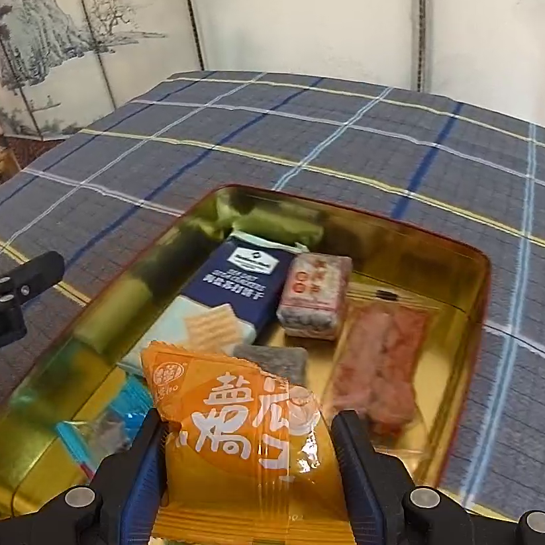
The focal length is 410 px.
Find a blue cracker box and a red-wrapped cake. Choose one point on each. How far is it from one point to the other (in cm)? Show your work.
Blue cracker box: at (239, 288), depth ≈ 23.7 cm
Red-wrapped cake: at (315, 295), depth ≈ 21.7 cm
Gap in the image plane ≈ 4.2 cm
Depth gap = 23.7 - 21.7 = 2.0 cm
Distance = √(gap in the image plane² + depth gap²) = √(4.2² + 2.0²) = 4.7 cm
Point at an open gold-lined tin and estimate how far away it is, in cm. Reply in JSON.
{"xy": [474, 288], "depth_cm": 19.9}
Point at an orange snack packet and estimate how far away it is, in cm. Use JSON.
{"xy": [242, 447], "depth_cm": 9.5}
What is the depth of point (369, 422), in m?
0.169
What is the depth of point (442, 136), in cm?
38.0
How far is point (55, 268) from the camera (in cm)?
21.3
